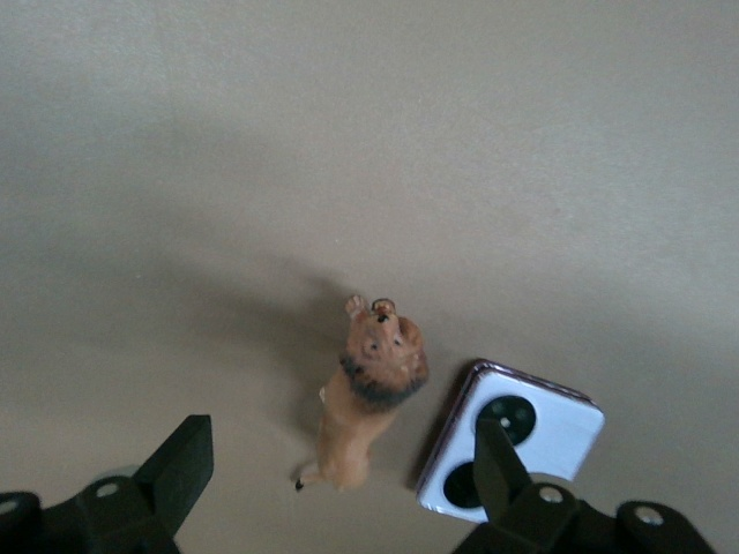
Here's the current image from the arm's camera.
Input: Is distance camera to pixel (596, 107) smaller than 90 mm?
Output: nope
Input: Say how far pixel (381, 470) is from pixel (233, 184). Report lengths in mm. Leave out the unit.
Output: 165
Input: How far is pixel (178, 244) from pixel (601, 297)? Report lengths in mm. Leave out the unit.
Output: 205
Input: Depth estimate for pixel (233, 184), please. Report lengths in mm. Leave out the unit.
Output: 200
Input: What's the 3D distance pixel (449, 388) to pixel (388, 391)? Report lengths in mm. Leave out the unit.
Output: 87
Input: From the camera's viewpoint, is pixel (388, 391) closer in than pixel (449, 388)?
Output: yep
Input: What depth would a depth sensor at the camera report for pixel (381, 470)? Report lengths in mm. Leave out the unit.
Output: 240
